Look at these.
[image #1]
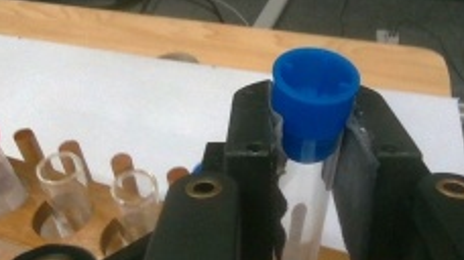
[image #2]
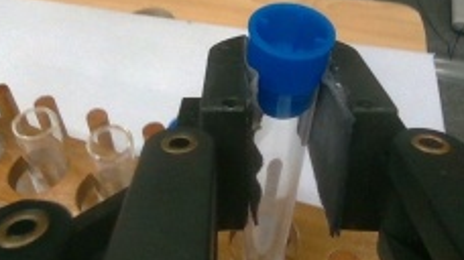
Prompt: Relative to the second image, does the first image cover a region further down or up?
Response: Up

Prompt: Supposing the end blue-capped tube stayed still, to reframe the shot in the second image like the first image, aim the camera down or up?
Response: Up

